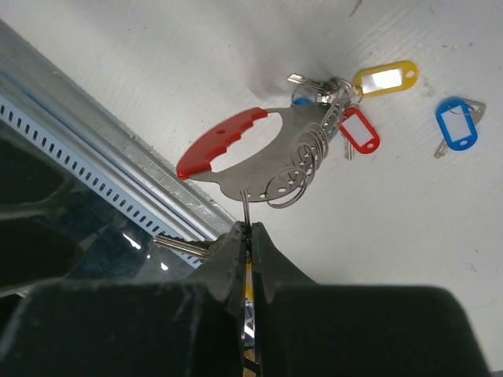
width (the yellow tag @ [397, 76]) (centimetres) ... 2.2
